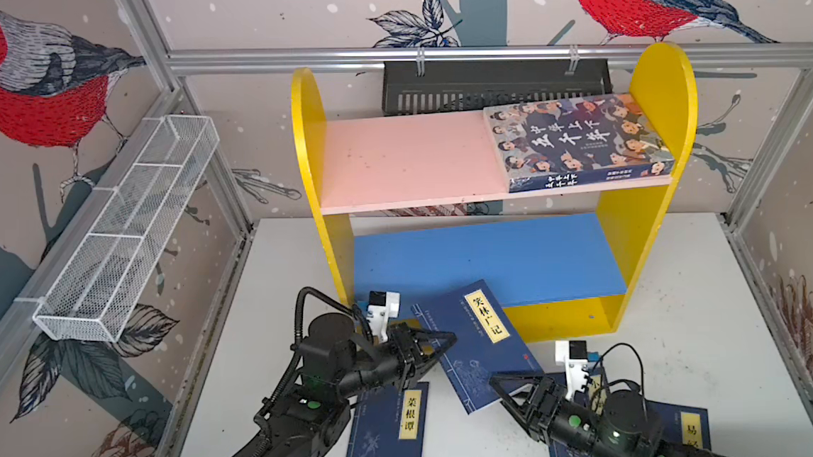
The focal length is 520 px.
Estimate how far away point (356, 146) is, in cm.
76.6
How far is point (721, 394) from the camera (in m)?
0.949
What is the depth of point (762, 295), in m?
1.148
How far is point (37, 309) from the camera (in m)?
0.637
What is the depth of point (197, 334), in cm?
108.8
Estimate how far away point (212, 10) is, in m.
0.893
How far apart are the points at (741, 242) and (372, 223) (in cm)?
89.0
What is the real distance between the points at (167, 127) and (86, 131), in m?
0.142
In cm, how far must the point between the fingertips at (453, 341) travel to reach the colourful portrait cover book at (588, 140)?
35.2
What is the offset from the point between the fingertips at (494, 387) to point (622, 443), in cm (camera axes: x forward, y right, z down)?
-14.3, 14.1, 3.2
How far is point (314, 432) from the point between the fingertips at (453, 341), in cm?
25.1
